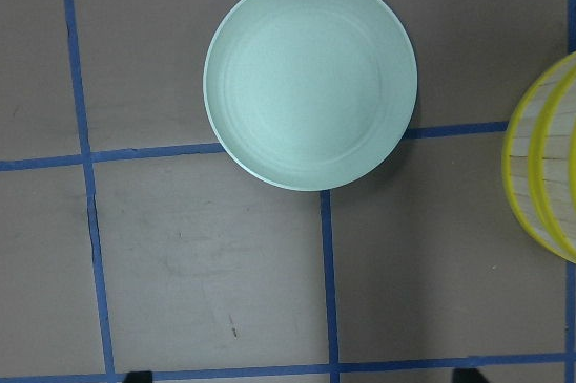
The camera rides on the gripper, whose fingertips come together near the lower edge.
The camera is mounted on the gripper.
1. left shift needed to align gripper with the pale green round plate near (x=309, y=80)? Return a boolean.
False
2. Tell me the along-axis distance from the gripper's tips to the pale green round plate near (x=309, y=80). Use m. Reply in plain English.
The axial distance from the jaws to the pale green round plate near (x=309, y=80) is 0.334 meters.
